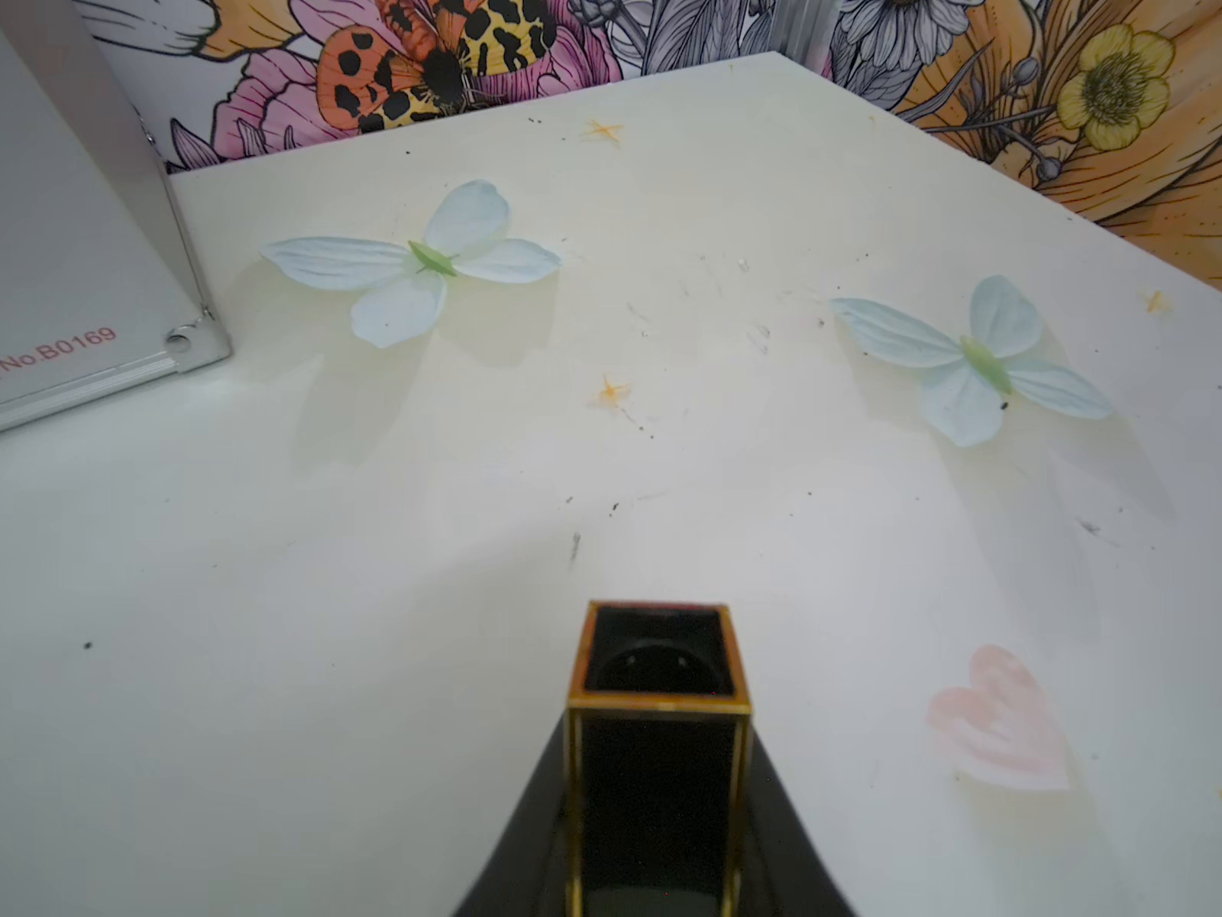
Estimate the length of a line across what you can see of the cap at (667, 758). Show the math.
Real size ≈ 2.3 cm
Opposite edges: (567, 758), (750, 758)
Size in pixels = 750 − 567 = 183 px
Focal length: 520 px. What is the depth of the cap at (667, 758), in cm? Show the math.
Depth = focal length × real size / size in pixels = 520 × 2.3 / 183 = 6.5 cm
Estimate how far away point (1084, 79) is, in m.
0.335
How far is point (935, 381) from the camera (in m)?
0.216
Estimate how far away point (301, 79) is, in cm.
28.2
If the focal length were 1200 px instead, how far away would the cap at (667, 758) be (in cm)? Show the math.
Depth = focal length × real size / size in pixels = 1200 × 2.3 / 183 = 15.1 cm
